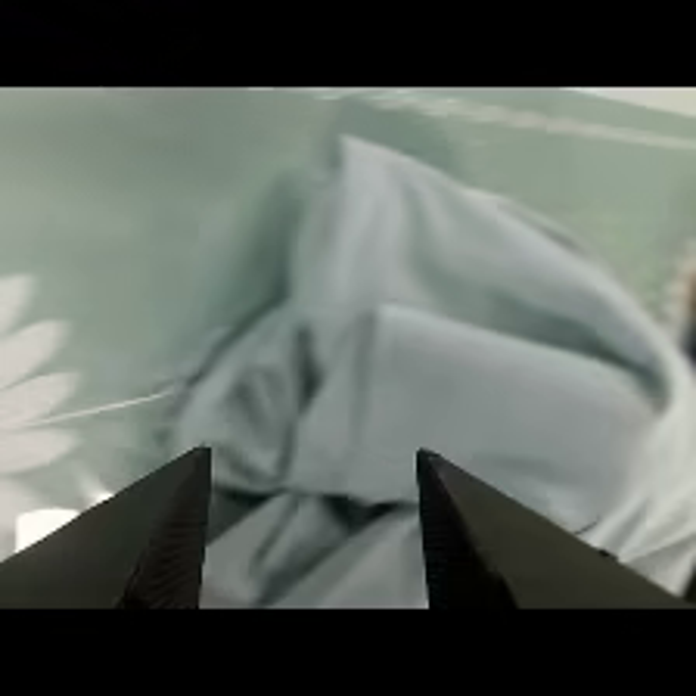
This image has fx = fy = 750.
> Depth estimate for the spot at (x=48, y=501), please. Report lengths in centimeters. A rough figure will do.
The depth is 26 centimeters.
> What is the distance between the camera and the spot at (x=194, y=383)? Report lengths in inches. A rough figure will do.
Roughly 11 inches.
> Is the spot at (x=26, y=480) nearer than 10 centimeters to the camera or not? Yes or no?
No.
